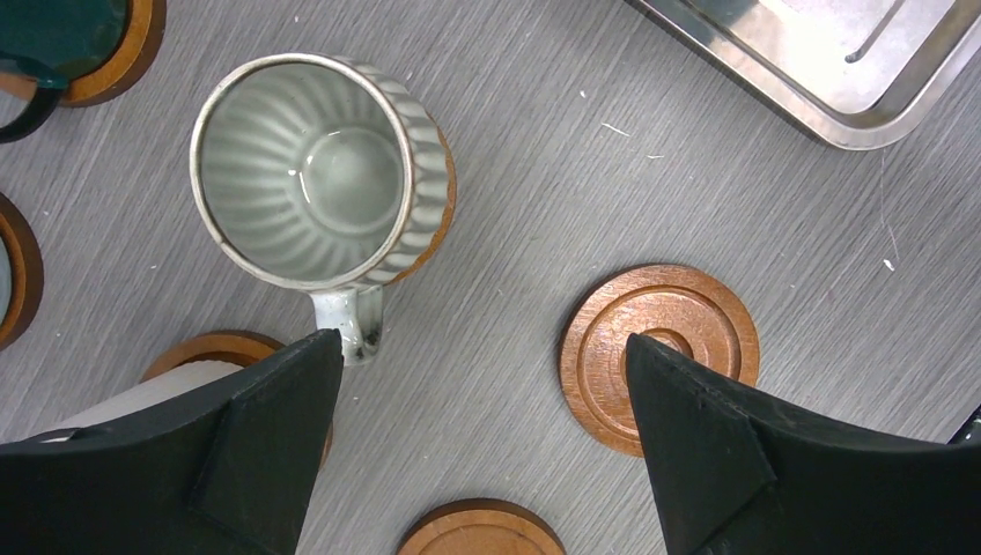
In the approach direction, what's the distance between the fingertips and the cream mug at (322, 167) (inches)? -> around 5.1 in
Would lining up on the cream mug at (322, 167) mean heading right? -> no
